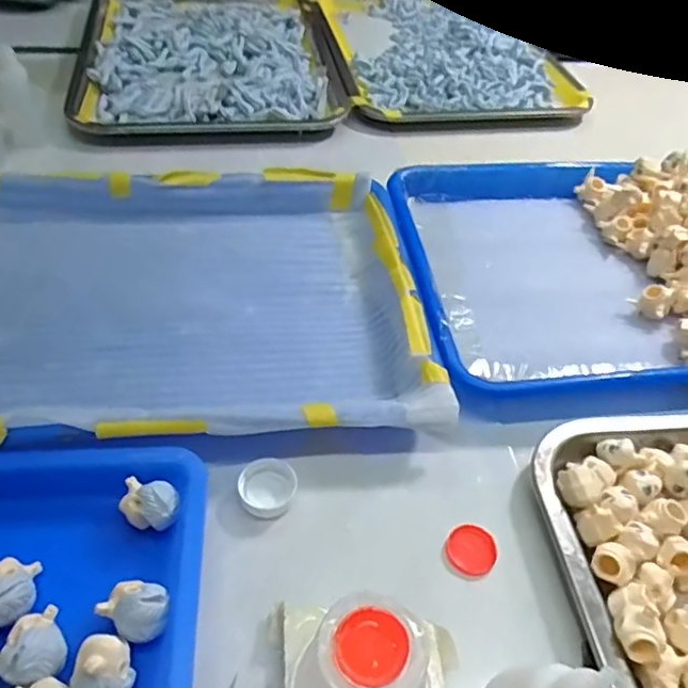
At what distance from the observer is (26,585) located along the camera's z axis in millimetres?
258

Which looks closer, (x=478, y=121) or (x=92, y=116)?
(x=92, y=116)

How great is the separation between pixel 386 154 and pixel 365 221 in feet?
0.486

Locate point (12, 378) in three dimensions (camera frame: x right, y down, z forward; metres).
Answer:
(-0.201, 0.021, 0.365)

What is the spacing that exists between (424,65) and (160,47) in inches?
11.46

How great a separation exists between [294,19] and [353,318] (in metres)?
0.517

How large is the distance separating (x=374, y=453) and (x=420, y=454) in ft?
0.088

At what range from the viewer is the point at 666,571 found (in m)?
0.288

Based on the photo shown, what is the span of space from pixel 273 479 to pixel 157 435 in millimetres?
65

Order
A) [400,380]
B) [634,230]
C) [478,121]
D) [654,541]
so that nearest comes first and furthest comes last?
[654,541] < [400,380] < [634,230] < [478,121]

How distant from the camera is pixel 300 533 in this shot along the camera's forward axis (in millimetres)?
307

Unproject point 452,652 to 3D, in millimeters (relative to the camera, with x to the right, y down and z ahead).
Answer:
(49, 140, 267)

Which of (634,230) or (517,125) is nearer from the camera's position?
(634,230)

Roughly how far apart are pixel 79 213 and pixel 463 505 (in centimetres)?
34.4

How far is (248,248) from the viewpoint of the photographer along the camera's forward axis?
46.5 centimetres

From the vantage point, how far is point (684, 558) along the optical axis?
0.291 m

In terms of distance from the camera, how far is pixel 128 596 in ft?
0.834

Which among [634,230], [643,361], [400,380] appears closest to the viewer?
[400,380]

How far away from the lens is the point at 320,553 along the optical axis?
30.0 cm

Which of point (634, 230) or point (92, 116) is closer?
point (634, 230)

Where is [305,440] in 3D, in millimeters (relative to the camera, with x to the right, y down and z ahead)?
(-21, 53, 330)

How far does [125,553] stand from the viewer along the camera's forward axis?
0.967 ft

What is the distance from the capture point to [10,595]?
252 millimetres
